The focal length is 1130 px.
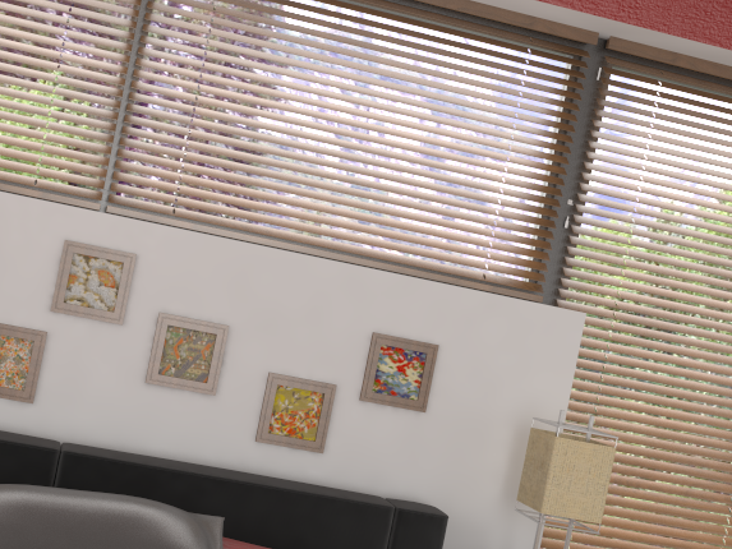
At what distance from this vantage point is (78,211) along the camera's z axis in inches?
121

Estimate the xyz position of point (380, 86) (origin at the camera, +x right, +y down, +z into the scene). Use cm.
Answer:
(4, -59, 355)

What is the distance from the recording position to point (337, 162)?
3.55m

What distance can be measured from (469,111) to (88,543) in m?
1.97

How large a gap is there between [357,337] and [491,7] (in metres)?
1.16

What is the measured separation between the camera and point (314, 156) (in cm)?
358

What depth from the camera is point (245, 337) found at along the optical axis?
3.18 m

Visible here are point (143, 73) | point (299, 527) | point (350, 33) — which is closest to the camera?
point (299, 527)

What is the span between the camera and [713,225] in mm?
3871

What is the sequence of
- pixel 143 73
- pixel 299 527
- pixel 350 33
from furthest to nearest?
pixel 350 33
pixel 143 73
pixel 299 527

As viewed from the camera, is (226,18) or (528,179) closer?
(226,18)

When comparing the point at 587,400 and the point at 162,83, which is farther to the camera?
the point at 587,400

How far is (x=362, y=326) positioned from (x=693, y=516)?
1.39 metres

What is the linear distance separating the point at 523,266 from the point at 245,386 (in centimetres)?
103

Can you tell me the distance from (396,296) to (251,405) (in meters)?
0.52

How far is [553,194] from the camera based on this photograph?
146 inches

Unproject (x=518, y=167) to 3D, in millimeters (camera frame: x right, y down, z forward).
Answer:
(490, -346, 3747)

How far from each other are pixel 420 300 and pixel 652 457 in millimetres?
1052

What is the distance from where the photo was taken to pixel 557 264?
12.3ft

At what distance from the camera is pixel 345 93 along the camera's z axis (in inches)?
142

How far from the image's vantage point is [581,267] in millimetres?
3728

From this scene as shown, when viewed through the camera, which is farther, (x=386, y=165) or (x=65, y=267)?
(x=386, y=165)

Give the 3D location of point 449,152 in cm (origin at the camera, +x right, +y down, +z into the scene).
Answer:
(26, -39, 369)
